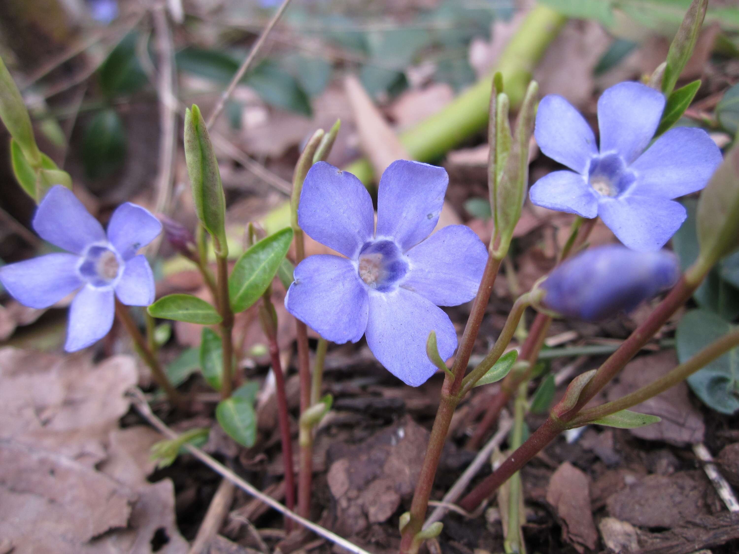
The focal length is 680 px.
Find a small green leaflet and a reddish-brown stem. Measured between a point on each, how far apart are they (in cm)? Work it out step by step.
Small green leaflet: pixel (257, 269), depth: about 8.7 cm
Reddish-brown stem: pixel (586, 394), depth: about 7.6 cm
Difference in the image plane: about 4.1 cm
Depth difference = 8.7 - 7.6 = 1.1 cm
Total distance = sqrt(difference in the image plane^2 + depth difference^2) = sqrt(4.1^2 + 1.1^2) = 4.2 cm
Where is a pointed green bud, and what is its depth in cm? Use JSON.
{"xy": [205, 179], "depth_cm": 7.9}
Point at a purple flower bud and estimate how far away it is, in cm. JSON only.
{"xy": [607, 281], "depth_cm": 6.3}
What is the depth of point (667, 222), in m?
0.087
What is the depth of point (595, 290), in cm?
6.3
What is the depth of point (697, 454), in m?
0.102
